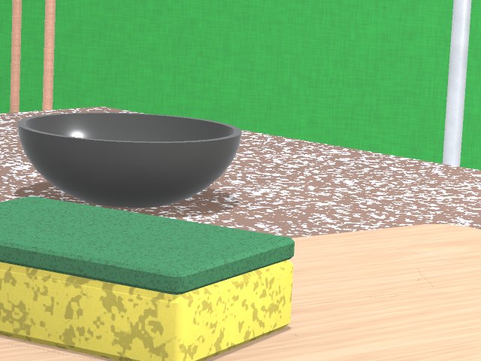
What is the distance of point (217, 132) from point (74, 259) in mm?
271

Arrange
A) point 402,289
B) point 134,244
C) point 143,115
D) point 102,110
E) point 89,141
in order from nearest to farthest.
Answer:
point 134,244, point 402,289, point 89,141, point 143,115, point 102,110

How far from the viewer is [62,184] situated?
0.65m

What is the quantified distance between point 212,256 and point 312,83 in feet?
9.56

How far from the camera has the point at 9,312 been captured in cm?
44.0

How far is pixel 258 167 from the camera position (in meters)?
0.78

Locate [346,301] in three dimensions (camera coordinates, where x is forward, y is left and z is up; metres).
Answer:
(0.504, -0.034, -0.039)

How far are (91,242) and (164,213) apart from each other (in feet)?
0.66

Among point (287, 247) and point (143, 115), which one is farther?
point (143, 115)

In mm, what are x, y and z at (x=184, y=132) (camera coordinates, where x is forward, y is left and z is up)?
(706, 25, 21)

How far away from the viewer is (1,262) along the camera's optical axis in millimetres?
441

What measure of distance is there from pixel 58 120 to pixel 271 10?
2.68 m

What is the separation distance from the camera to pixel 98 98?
11.696ft

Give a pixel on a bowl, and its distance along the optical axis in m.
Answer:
(125, 161), 0.624 m

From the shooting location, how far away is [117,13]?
3.52 metres

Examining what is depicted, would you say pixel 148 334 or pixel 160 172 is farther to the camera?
pixel 160 172

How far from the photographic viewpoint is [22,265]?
43.7cm

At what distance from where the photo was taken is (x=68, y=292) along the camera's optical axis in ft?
1.41
